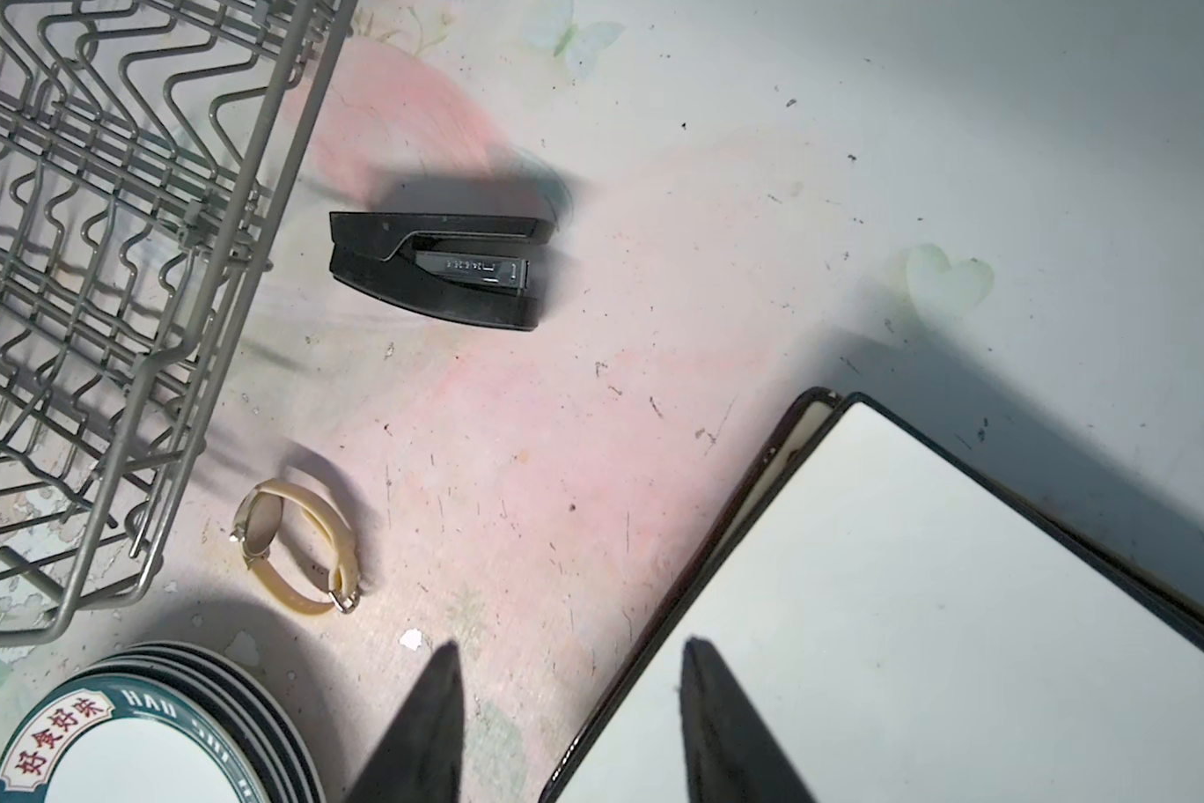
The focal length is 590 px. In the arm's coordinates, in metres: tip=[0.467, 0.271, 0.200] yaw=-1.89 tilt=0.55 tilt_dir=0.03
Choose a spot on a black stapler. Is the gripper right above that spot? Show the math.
Black stapler: pixel (448, 268)
Going straight down, the gripper lands at: (643, 466)
Gap right in the image ≈ -0.086 m
Gap up in the image ≈ 0.084 m
Image right, in the arm's axes = (cos(yaw), sin(yaw)) = (cos(-1.89), sin(-1.89)) = (-0.314, -0.949)
Image up, in the arm's axes = (-sin(yaw), cos(yaw)) = (0.949, -0.314)
Move = gap right × image right + gap up × image up = -0.086 × (-0.314, -0.949) + 0.084 × (0.949, -0.314) = (0.107, 0.055) m
Target = tip + move = (0.467, 0.271) + (0.107, 0.055) = (0.574, 0.326) m
Distance to move = √(0.107² + 0.055²) = 0.120 m
Lined up (within 0.02 m)? 0.120 ≥ 0.02, so no
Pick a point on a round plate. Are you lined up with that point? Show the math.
Round plate: pixel (113, 737)
Going straight down, the gripper lands at: (643, 466)
Gap right in the image ≈ -0.265 m
Gap up in the image ≈ -0.134 m
Image right, in the arm's axes = (cos(yaw), sin(yaw)) = (cos(-1.89), sin(-1.89)) = (-0.314, -0.949)
Image up, in the arm's axes = (-sin(yaw), cos(yaw)) = (0.949, -0.314)
Move = gap right × image right + gap up × image up = -0.265 × (-0.314, -0.949) + (-0.134) × (0.949, -0.314) = (-0.044, 0.294) m
Target = tip + move = (0.467, 0.271) + (-0.044, 0.294) = (0.423, 0.565) m
Distance to move = √((-0.044)² + 0.294²) = 0.297 m
Lined up (within 0.02 m)? 0.297 ≥ 0.02, so no
